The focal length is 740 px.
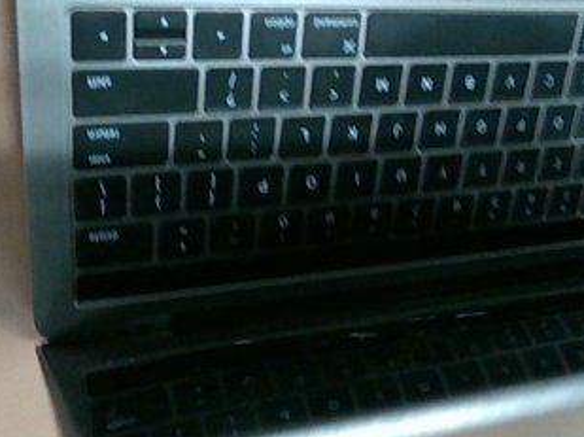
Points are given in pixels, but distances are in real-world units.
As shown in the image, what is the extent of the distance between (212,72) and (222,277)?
3.18 inches

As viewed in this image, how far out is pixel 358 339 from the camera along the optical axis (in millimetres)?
277

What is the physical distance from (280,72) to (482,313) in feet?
0.443

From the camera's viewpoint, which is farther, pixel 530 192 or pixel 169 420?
pixel 530 192

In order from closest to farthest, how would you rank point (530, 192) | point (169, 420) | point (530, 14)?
point (169, 420) → point (530, 14) → point (530, 192)

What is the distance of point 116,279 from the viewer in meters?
0.265

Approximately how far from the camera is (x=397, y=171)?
0.944 feet

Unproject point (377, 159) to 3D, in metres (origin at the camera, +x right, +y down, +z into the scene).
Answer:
(0.032, -0.023, 0.282)

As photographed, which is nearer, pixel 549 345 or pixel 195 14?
pixel 195 14

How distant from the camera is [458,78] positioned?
278mm

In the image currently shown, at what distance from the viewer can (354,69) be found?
26.0 centimetres

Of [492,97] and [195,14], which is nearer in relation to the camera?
[195,14]

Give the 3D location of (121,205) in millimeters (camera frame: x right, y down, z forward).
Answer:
(-59, -5, 252)

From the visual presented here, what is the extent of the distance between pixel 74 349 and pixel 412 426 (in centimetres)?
12.1

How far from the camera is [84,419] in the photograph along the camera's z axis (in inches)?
8.94

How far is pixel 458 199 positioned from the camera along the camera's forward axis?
1.002 ft

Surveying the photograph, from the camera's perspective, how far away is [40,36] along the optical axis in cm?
21.6

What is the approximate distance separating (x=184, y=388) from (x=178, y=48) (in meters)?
0.111

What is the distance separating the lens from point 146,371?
0.833ft

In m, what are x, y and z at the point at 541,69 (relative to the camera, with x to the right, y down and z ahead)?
(0.099, -0.060, 0.290)

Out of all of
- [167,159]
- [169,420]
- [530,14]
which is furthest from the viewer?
[530,14]

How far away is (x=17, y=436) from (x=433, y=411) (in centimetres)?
15.8

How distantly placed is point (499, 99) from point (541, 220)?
67mm
